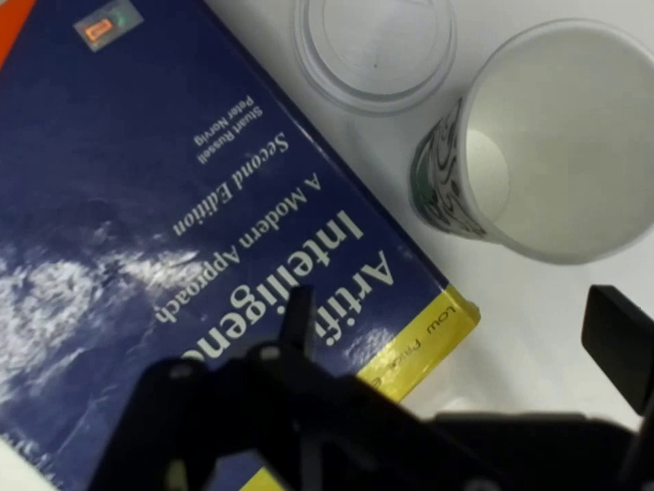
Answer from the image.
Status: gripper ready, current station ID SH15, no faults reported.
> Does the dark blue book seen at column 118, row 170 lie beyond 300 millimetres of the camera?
nope
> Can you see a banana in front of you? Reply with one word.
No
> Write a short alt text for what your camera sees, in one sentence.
A textbook, an empty paper cup and a plastic lid lie on a table beneath a black gripper.
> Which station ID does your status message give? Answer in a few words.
Station SH15
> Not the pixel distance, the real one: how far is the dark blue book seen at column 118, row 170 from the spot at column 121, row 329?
~64 millimetres
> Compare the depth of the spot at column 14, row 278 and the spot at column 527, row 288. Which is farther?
the spot at column 527, row 288
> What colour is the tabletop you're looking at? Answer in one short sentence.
The tabletop is white.
